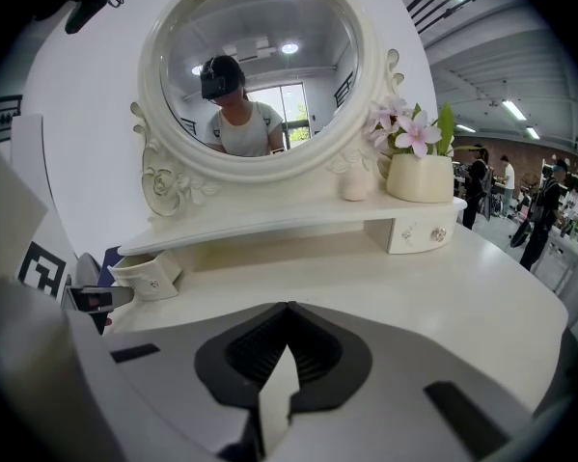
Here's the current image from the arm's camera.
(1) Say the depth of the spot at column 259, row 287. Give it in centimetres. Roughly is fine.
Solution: 22cm
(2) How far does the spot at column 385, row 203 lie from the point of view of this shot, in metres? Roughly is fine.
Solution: 0.20m
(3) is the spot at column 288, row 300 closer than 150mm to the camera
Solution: no
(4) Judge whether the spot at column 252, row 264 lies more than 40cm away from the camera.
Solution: no
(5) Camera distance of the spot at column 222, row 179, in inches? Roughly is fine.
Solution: 11in
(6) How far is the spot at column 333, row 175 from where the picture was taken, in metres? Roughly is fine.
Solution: 0.28m
